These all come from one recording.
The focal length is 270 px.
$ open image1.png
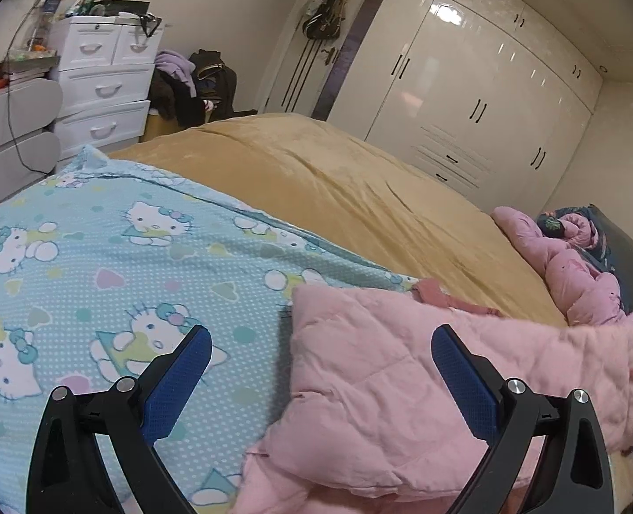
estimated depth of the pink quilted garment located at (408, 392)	0.2 metres
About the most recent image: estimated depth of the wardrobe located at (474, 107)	1.9 metres
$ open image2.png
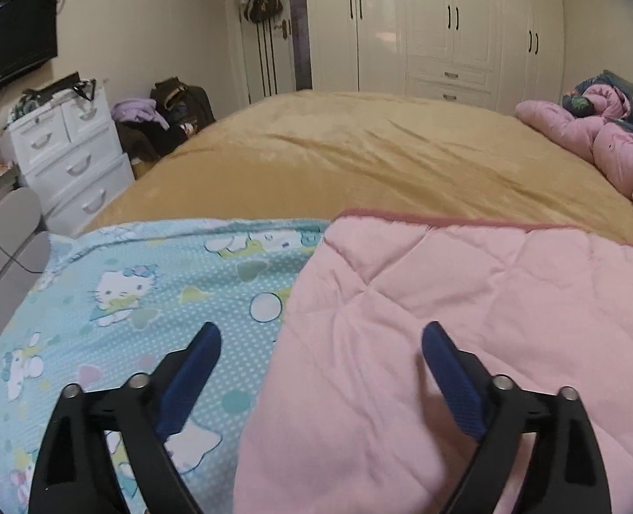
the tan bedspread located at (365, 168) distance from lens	0.5 metres
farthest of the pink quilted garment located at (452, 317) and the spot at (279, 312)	the spot at (279, 312)
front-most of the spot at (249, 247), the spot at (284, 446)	the spot at (284, 446)
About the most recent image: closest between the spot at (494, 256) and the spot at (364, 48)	the spot at (494, 256)
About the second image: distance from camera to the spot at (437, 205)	0.4 metres
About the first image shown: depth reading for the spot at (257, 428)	0.2 metres
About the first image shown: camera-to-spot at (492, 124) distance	1.9 metres
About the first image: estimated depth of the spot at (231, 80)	1.7 metres
